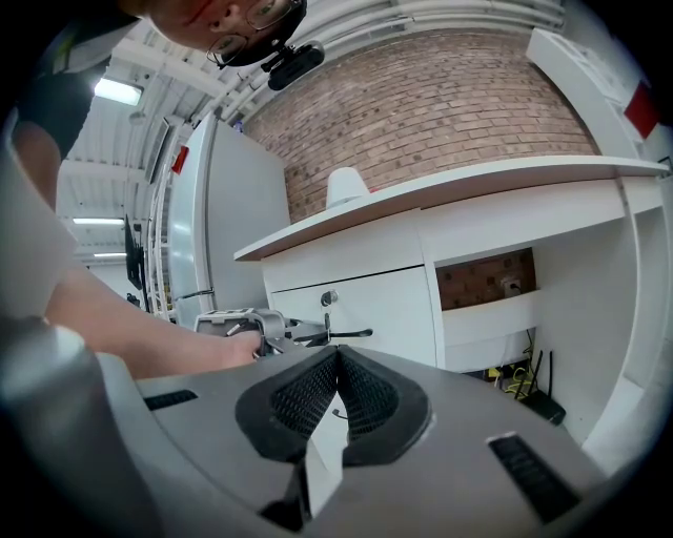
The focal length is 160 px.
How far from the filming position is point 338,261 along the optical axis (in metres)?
0.252

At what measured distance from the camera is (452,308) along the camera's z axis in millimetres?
612

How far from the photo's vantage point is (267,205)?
74.7 cm

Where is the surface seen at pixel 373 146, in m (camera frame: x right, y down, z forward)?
(0.192, -0.670, 0.729)

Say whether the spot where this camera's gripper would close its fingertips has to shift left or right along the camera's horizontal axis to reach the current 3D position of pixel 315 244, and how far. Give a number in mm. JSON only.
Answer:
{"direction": "left", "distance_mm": 31}

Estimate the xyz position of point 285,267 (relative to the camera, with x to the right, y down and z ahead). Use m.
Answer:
(-0.103, -0.003, 0.300)

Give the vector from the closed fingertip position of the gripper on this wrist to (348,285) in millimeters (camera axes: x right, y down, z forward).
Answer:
(23, -27, 143)

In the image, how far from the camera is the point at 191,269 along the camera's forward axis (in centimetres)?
41.2

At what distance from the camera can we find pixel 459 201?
18.1 centimetres

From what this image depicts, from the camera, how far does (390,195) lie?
15.8 cm

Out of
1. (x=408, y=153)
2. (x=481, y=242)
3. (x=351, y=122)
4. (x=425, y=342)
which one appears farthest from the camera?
(x=351, y=122)

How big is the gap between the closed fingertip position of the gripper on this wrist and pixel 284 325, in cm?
8.0

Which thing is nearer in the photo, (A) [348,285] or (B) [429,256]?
(B) [429,256]

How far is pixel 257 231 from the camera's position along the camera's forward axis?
2.181 feet

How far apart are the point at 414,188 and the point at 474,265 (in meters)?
0.673

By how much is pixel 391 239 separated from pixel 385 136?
0.852 meters

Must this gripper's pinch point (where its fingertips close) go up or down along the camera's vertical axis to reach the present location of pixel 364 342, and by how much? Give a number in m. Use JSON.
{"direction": "down", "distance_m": 0.067}

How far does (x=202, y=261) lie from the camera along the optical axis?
42.5cm

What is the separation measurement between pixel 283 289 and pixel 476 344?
2.466 ft

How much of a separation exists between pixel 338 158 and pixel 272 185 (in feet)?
1.346

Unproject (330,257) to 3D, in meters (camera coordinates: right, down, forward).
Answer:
(-0.013, -0.018, 0.257)

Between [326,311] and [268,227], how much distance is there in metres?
0.634

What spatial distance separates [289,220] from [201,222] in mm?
516

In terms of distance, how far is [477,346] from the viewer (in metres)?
0.490

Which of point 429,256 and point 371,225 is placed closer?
point 429,256

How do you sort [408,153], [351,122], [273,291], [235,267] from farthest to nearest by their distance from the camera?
[351,122], [408,153], [235,267], [273,291]

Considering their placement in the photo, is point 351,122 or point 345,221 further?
point 351,122
